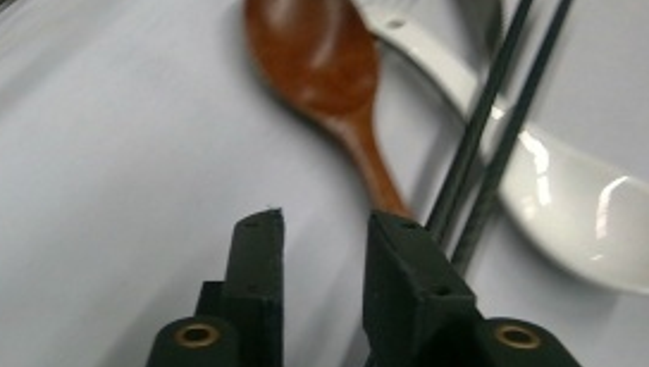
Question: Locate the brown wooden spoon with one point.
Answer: (316, 36)

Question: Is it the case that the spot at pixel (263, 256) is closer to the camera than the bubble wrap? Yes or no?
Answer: I don't see the bubble wrap anywhere in the frame.

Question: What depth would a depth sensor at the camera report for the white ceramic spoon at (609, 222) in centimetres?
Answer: 15.7 cm

